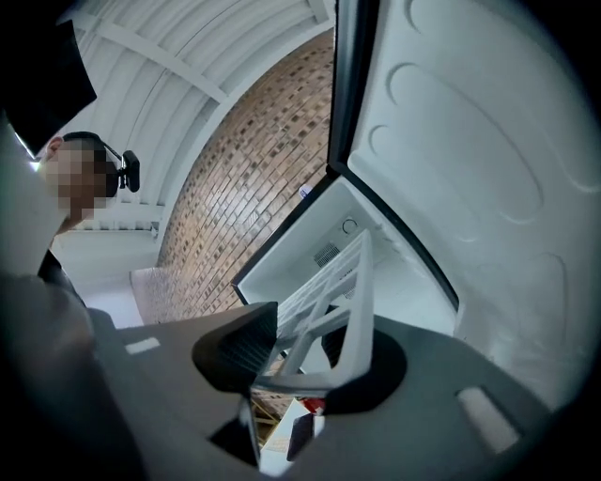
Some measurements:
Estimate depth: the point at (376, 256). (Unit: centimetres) 40.3
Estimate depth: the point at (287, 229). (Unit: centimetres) 28.6
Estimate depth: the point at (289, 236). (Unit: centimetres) 29.9
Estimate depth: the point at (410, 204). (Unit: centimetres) 12.7
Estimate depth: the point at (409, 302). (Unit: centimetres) 35.8
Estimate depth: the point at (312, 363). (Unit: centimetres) 31.7
